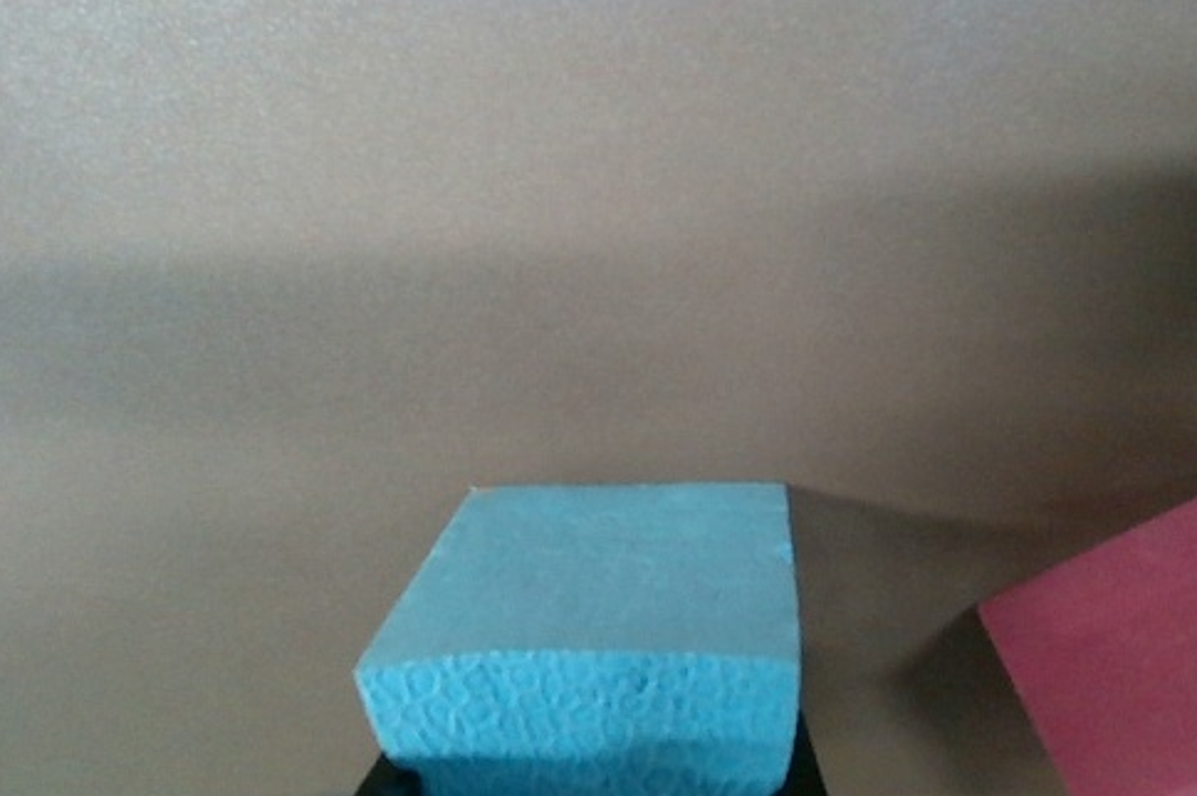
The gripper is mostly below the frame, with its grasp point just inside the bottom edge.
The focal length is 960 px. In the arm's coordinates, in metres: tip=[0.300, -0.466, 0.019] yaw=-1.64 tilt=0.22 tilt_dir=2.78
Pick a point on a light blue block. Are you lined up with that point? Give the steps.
Light blue block: at (584, 671)
Spot straight below the gripper: (605, 785)
Gap right in the image ≈ 0.003 m
Gap up in the image ≈ 0.041 m
Image right, in the arm's axes = (cos(yaw), sin(yaw)) = (cos(-1.64), sin(-1.64)) = (-0.069, -0.998)
Image up, in the arm's axes = (-sin(yaw), cos(yaw)) = (0.998, -0.069)
Move = gap right * image right + gap up * image up = 0.003 * (-0.069, -0.998) + 0.041 * (0.998, -0.069) = (0.041, -0.006) m
New position = tip + move = (0.300, -0.466) + (0.041, -0.006) = (0.341, -0.472) m
Distance to move = sqrt(0.041^2 + (-0.006)^2) = 0.041 m
Lined up (within 0.02 m)? 0.041 >= 0.02, so no
